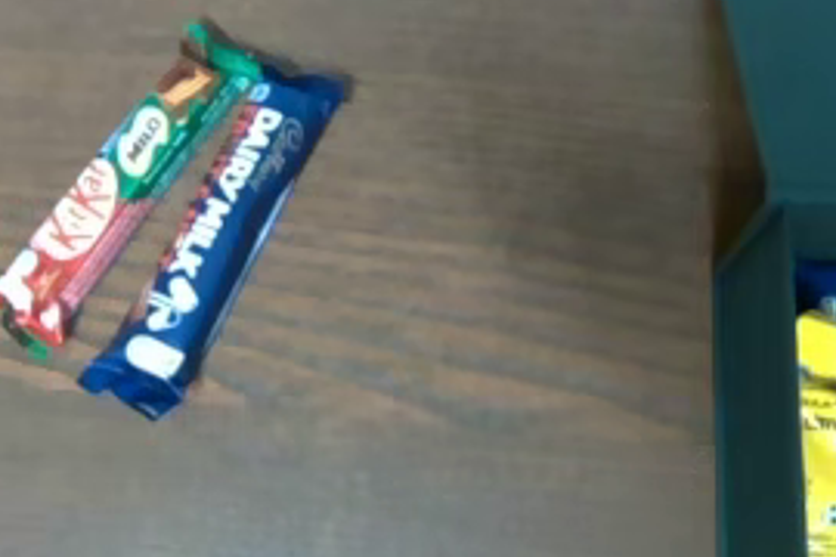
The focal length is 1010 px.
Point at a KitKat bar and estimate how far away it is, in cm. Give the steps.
Pixel: (94, 221)
Endpoints: (11, 331), (233, 49)
Span in pixels = √((233 - 11)² + (331 - 49)²) = 359 px
True span ≈ 13.9 cm
Distance from the camera = focal length × true span / span in pixels = 1010 × 13.9 / 359 = 39.1 cm
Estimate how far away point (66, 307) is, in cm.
37.8
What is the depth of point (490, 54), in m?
0.421
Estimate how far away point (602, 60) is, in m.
0.417
